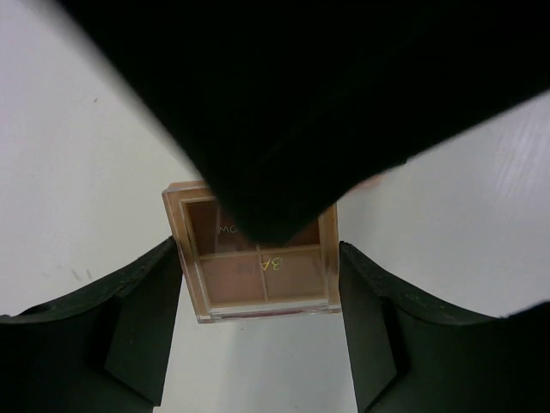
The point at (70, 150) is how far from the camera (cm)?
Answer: Roughly 36.0 centimetres.
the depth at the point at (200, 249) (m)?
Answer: Roughly 0.142 metres.
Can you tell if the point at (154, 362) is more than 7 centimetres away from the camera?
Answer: Yes.
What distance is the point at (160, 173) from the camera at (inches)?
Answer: Roughly 13.4 inches.
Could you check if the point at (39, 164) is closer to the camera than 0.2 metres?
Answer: No.
